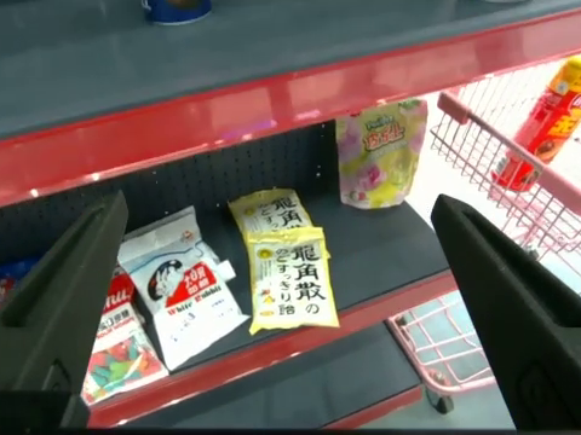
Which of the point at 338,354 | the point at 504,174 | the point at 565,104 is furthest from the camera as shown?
the point at 338,354

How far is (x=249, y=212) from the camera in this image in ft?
2.398

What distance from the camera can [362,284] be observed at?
0.654 m

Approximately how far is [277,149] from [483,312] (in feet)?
2.098

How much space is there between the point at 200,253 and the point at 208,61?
1.261 feet

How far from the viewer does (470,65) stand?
13.56 inches

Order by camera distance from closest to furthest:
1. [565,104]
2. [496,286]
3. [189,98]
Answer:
1. [496,286]
2. [189,98]
3. [565,104]

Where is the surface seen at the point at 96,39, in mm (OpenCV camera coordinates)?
(-173, -159, 340)

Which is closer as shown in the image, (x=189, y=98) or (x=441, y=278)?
(x=189, y=98)

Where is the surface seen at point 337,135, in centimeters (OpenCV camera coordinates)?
(7.9, -14.1, 70.5)

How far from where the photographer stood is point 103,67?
295 millimetres

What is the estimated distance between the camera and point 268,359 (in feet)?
1.919

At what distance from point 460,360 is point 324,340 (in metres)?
0.634

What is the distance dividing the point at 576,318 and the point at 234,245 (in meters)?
0.624

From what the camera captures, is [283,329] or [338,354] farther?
[338,354]

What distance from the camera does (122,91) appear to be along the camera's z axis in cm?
26.4

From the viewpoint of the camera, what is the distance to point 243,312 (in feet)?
1.965

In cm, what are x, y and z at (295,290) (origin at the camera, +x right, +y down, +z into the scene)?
(0.7, 11.3, 60.9)

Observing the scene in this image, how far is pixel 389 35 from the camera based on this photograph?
315 mm

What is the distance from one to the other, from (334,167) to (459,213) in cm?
70.0

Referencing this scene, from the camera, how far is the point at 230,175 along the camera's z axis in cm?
71.8

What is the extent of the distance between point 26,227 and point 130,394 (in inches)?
12.52
